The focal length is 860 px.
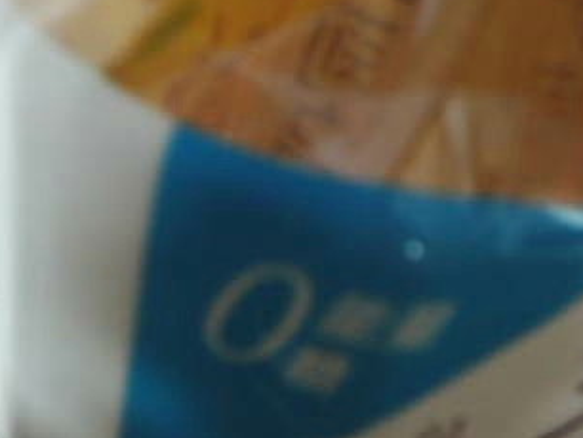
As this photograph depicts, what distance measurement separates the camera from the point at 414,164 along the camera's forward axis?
16.0cm

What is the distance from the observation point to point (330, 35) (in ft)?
0.554

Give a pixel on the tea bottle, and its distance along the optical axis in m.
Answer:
(355, 347), 0.067 m

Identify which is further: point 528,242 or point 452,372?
point 528,242

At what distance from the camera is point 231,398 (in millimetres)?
69

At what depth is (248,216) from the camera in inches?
5.59

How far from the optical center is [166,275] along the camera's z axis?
116 mm

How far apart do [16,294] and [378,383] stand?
0.070m

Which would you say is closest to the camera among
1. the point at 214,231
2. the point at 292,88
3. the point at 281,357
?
the point at 281,357

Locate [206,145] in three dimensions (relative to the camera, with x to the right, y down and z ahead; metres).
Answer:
(-0.019, -0.016, 0.188)

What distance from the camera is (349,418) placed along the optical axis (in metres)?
0.067

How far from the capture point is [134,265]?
4.73 inches

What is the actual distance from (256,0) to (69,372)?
11.6cm

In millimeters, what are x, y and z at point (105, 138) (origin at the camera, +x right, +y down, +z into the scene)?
(-38, -17, 173)

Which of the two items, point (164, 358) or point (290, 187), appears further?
point (290, 187)

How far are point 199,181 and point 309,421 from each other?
4.55 inches

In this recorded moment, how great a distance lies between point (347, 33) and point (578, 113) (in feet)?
0.177

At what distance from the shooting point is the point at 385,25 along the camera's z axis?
17.2cm
